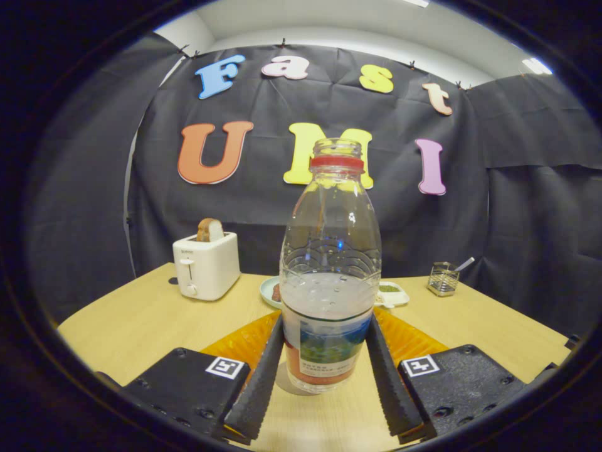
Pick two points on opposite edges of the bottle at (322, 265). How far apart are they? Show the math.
Actual span ≈ 5.3 cm
Edge pixels: (279, 265), (380, 265)
Span in pixels = 380 - 279 = 101 px
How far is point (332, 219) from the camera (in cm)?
9.4
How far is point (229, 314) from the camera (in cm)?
39.3
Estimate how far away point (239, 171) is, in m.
0.680
